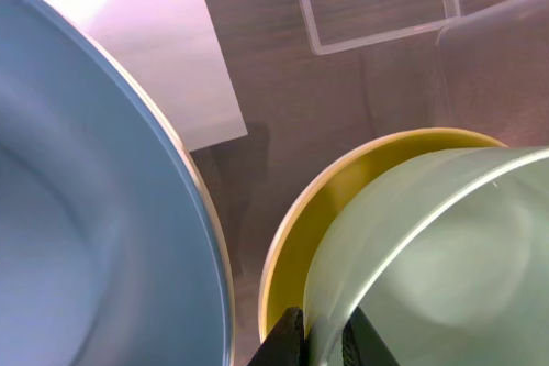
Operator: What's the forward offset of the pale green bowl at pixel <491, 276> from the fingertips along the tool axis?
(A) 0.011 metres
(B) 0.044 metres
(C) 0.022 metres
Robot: B
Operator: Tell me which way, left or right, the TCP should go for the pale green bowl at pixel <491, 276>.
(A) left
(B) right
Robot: B
